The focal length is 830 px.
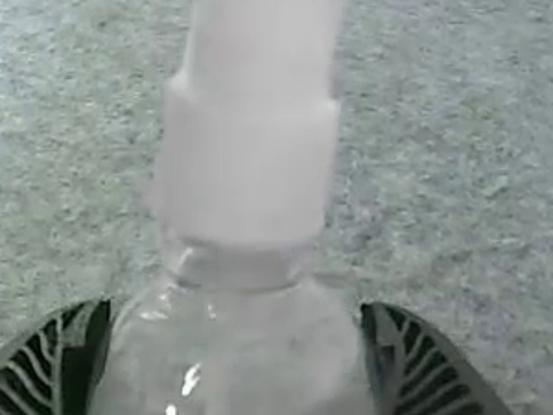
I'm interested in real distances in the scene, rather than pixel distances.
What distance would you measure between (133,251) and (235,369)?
173 mm

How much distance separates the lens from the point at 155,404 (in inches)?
4.51

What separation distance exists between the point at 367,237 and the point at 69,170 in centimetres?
11.4

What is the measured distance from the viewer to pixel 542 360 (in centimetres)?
25.6

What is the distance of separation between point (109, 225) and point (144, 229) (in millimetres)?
13

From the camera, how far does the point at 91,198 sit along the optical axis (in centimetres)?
30.1

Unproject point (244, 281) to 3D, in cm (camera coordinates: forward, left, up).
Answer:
(11.2, 0.4, -1.0)

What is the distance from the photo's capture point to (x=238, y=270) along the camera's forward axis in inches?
4.38

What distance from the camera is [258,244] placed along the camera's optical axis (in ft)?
0.36

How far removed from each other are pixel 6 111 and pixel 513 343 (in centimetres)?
21.4

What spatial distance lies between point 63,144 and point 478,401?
0.25 meters

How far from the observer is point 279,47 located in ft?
0.33

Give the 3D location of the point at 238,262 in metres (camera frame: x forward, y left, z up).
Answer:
(0.111, 0.005, -0.007)

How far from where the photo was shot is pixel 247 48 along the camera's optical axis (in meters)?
0.10

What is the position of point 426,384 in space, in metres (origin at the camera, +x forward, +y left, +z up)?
(0.106, -0.019, -0.022)

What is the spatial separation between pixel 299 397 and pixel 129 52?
272 millimetres

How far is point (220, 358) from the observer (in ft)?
0.38

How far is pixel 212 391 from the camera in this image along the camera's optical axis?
114 mm
